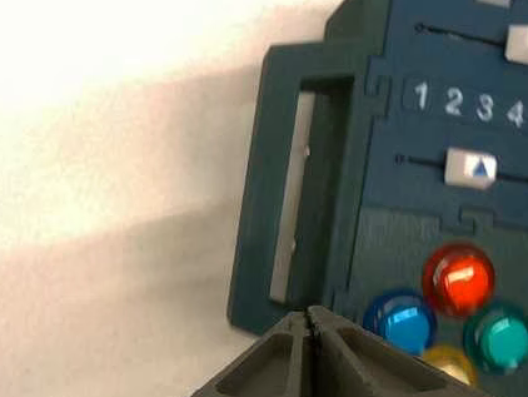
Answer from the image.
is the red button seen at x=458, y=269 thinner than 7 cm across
Yes.
